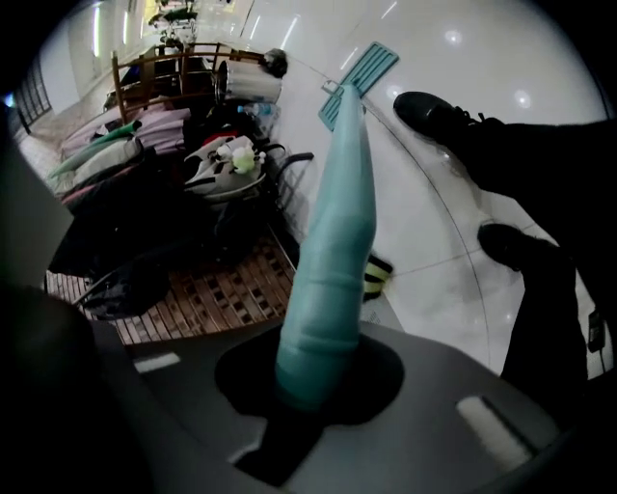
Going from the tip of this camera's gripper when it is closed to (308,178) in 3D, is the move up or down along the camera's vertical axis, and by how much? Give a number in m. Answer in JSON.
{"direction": "up", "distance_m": 0.362}

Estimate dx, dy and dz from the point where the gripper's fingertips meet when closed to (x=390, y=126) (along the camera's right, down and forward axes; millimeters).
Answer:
(242, -397, 218)

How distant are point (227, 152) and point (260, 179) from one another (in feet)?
0.600

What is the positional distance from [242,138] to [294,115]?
0.262 meters

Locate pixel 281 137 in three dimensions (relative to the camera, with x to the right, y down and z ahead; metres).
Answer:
(-0.148, -0.563, 0.659)

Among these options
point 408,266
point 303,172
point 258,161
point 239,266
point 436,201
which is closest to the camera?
point 436,201

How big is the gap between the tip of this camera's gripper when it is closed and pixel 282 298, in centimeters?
74.5

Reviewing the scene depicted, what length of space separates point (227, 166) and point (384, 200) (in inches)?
24.07

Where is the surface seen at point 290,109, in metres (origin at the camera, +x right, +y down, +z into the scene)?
(-0.092, -0.638, 0.540)

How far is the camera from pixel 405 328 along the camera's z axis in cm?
55.0

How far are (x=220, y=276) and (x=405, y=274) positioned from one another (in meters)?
0.855

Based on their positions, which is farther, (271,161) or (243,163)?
(271,161)

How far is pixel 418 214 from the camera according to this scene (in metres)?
0.379

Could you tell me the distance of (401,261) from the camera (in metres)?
0.478

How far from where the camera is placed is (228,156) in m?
0.488

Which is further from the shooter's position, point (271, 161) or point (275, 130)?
point (271, 161)

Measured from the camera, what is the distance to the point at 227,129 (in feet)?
1.790

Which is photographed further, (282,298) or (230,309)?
(282,298)

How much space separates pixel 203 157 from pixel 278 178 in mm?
338

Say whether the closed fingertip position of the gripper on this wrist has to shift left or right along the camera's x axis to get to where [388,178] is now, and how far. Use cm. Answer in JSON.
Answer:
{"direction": "right", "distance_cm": 25.3}

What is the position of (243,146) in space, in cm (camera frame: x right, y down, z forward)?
(-28.5, -42.1, 52.2)

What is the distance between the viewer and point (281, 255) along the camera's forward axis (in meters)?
0.884

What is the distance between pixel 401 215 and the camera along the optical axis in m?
0.421

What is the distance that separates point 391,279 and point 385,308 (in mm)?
139

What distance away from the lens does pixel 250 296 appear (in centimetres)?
72.0

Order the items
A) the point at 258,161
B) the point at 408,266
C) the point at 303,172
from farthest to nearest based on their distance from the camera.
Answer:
the point at 303,172
the point at 258,161
the point at 408,266

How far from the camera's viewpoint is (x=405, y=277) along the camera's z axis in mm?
484
